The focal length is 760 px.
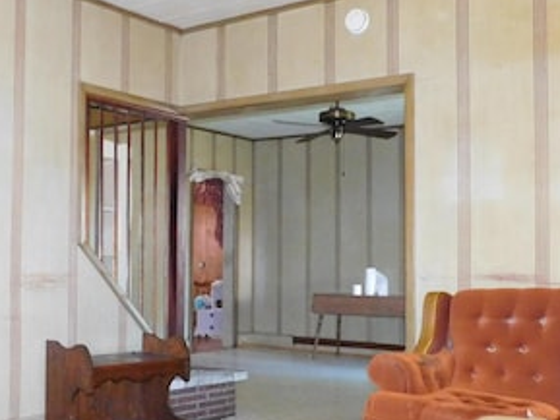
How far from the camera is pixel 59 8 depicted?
4832 mm

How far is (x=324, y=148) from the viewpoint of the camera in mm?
10125

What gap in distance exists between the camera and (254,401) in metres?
6.19

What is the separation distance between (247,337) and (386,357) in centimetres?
699

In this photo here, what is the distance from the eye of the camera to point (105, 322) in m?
4.99

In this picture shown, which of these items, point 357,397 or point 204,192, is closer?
point 357,397

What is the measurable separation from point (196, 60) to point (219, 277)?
4.87 m

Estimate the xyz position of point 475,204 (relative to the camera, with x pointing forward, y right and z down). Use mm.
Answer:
(4518, 1139, -29)

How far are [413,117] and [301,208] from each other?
5.60 m

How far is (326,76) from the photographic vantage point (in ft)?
16.7

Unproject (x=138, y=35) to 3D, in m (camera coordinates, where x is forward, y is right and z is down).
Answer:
(5.45, -1.02, -1.25)

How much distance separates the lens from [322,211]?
1013 cm

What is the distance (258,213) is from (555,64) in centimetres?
660

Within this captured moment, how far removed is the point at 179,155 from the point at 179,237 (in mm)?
638

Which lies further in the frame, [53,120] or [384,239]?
[384,239]

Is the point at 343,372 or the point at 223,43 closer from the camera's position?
the point at 223,43

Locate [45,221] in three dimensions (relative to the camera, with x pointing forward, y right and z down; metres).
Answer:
(4.65, -1.46, 0.07)

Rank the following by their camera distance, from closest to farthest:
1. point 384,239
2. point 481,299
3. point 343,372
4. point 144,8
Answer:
point 481,299, point 144,8, point 343,372, point 384,239

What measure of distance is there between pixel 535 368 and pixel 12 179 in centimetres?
310

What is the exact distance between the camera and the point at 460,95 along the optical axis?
15.1 feet

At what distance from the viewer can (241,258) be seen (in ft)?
34.3

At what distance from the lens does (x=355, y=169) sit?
9875 mm

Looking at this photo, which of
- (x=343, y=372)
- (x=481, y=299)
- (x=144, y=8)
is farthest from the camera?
(x=343, y=372)
